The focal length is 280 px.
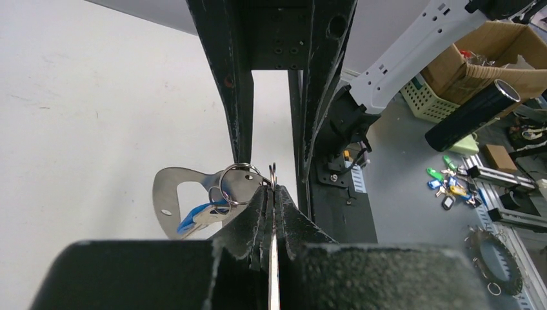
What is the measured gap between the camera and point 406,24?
68.9 cm

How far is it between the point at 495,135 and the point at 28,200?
12.991 ft

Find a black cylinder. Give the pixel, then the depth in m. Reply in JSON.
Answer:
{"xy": [473, 116], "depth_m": 0.680}

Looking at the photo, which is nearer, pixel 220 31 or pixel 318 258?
pixel 318 258

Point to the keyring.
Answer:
(240,184)

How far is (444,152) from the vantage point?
776 mm

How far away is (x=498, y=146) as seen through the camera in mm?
2795

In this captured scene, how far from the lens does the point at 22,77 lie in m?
0.43

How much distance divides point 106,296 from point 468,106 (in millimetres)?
833

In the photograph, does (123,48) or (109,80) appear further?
(123,48)

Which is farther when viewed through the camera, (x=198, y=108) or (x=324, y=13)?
(x=198, y=108)

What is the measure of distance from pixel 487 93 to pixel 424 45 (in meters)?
0.37

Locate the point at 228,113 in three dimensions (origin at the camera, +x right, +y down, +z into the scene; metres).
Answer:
(-0.025, -0.023, 0.145)

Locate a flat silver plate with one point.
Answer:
(166, 194)

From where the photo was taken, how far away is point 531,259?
67.2cm

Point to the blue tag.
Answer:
(189, 219)

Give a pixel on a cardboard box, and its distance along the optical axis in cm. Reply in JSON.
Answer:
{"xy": [493, 55], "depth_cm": 84.5}

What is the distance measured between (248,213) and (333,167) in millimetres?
473

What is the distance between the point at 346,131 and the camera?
1.704 feet

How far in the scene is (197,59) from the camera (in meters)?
0.59

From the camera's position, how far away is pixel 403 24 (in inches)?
27.12

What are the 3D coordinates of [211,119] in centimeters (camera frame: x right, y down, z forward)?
(-12.2, -7.1, 52.2)
